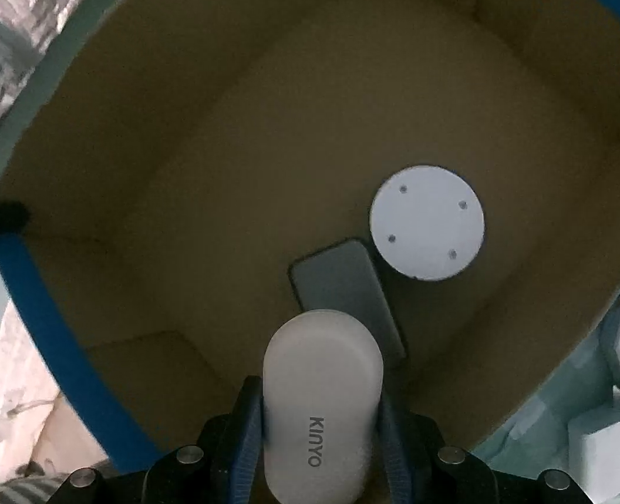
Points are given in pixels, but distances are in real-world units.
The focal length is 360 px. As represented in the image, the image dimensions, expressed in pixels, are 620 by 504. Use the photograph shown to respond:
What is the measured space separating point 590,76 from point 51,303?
0.332 meters

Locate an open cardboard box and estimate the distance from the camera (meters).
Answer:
(59,327), 0.150 meters

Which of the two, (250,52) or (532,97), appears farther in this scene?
(250,52)

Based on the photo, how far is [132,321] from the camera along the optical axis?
20.3cm

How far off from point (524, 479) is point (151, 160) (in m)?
0.262

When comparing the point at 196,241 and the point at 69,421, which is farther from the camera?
the point at 69,421

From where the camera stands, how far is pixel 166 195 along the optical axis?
239mm

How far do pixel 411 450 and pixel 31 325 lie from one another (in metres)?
0.173

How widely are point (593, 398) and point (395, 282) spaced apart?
15.9cm

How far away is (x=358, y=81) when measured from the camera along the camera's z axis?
0.707 feet

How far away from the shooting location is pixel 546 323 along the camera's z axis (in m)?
0.104

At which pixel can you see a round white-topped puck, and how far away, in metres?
(427,221), 0.173 metres

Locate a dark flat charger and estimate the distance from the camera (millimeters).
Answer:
(341, 286), 172 millimeters

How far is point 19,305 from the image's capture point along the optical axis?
5.42 inches

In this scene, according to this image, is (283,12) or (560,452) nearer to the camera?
(560,452)

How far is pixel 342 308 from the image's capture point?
17.1 centimetres

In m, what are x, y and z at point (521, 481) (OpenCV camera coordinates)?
(0.050, 0.053, 0.062)

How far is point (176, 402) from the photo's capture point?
174 millimetres

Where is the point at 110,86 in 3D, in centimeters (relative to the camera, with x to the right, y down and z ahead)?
(-11.0, -9.5, 16.4)

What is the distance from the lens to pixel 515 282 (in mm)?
173
